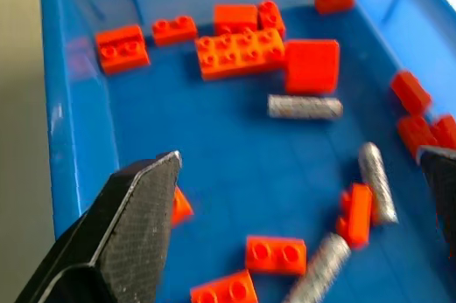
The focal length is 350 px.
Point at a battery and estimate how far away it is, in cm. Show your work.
Pixel: (307, 293)
Opposite edges: (306, 273), (329, 287)
Size in the image = sqrt((329 - 306)**2 + (287 - 273)**2) = 27 px
Actual size ~ 1.2 cm
Distance = focal length * actual size / size in the image = 350 * 1.2 / 27 = 15.6 cm
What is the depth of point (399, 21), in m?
0.238
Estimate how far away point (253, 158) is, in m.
0.207
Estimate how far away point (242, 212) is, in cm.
19.0
